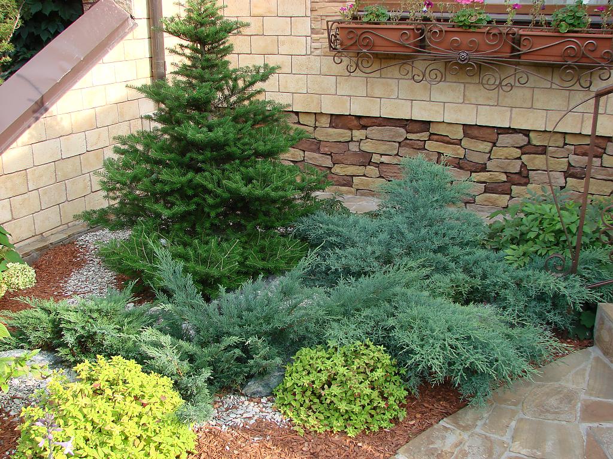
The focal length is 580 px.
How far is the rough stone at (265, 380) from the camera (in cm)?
280.1
